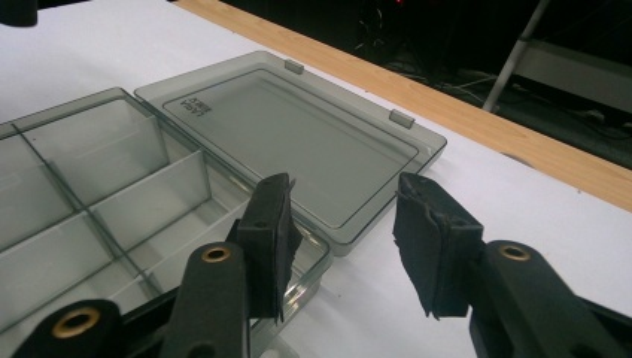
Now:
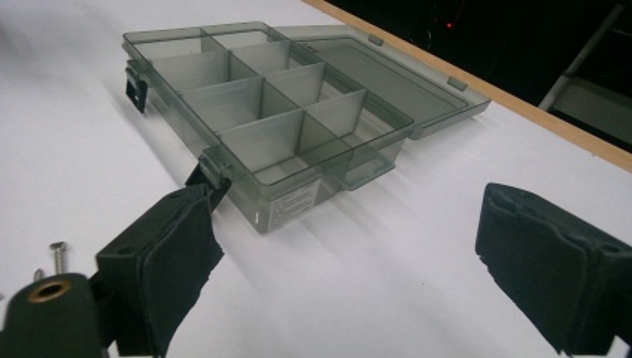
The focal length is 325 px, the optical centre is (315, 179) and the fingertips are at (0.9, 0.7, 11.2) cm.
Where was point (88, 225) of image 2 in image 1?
out of view
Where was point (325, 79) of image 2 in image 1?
[212, 168]
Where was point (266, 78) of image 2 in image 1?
[94, 212]
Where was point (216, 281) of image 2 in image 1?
out of view
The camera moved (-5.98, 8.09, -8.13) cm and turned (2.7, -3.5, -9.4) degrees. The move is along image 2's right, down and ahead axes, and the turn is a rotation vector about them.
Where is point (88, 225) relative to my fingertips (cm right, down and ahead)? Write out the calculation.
Same point in image 1: out of view, so can't triangulate
Estimated depth ≈ 17.5 cm
Right of the camera = (x - centre x) × depth / focal length = (88 - 315) × 17.5 / 325 = -12.2 cm
Down from the camera = (y - centre y) × depth / focal length = (225 - 179) × 17.5 / 325 = 2.5 cm
From the fingertips = (right, down, depth) - fingertips = (-12.2, 2.5, 17.5) - (0.9, 0.7, 11.2) = (-13.1, 1.8, 6.3) cm
Between the fingers? no
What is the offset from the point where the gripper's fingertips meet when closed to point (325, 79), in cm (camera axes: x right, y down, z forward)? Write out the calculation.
Same point in image 1: (212, 168)
Lens distortion: small
Without the rotation = (212, 168) rotated by (-2.7, 3.5, 9.4) degrees = (235, 169)
Shift in x = 235 - 325 = -90 px
Pixels from centre = 235 - 315 = -80 px
Depth = (focal length × move right - pixels from centre × move ahead) / shift = (325 × (-5.98) - (-80) × (-8.13)) / (-90) = (-1943.5 - 650.4) / (-90) = -2593.9 / (-90) = 28.8 cm
Right of the camera = (x - centre x) × depth / focal length = (325 - 315) × 28.8 / 325 = 0.9 cm
Down from the camera = (y - centre y) × depth / focal length = (79 - 179) × 28.8 / 325 = -8.9 cm
From the fingertips = (right, down, depth) - fingertips = (0.9, -8.9, 28.8) - (0.9, 0.7, 11.2) = (0.0, -9.6, 17.6) cm
Between the fingers? no
